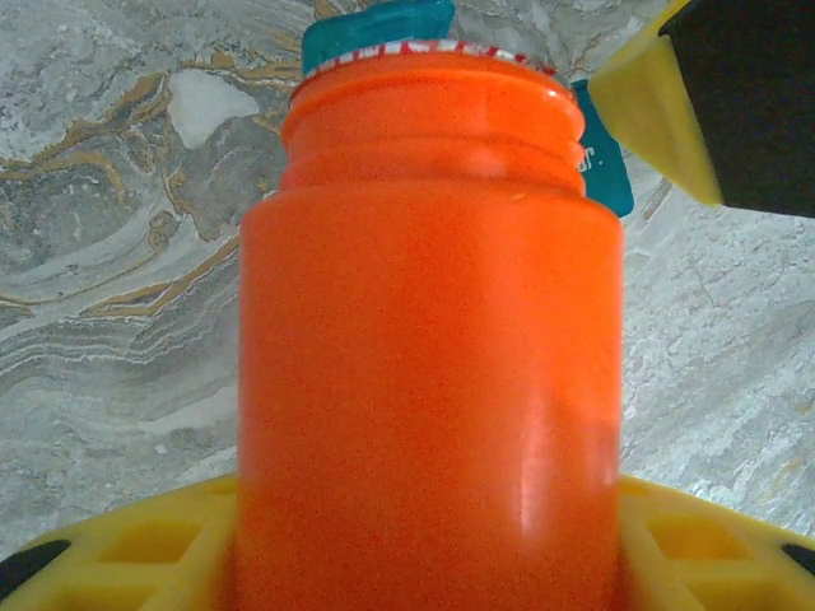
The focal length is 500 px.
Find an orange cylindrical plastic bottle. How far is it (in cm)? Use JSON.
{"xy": [431, 287], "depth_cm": 5.2}
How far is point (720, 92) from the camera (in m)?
0.082
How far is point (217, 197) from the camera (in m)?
0.130
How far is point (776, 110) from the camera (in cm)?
7.9
